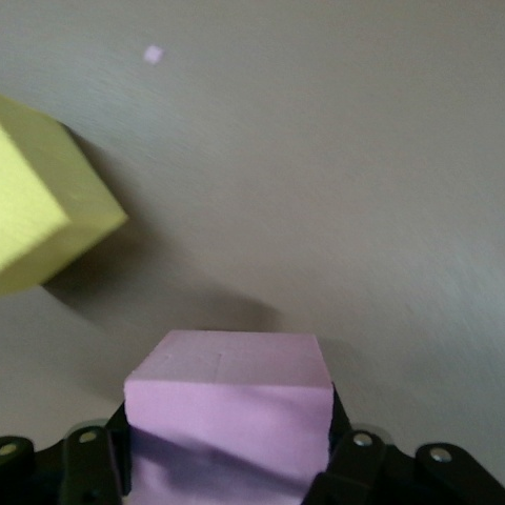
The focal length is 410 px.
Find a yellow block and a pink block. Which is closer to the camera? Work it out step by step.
Yellow block: pixel (17, 202), depth ≈ 14.0 cm
Pink block: pixel (229, 409), depth ≈ 11.9 cm
Depths: 11.9 < 14.0
Closer to the camera: pink block
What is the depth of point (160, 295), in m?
0.205
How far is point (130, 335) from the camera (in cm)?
20.7
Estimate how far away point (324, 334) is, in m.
0.204
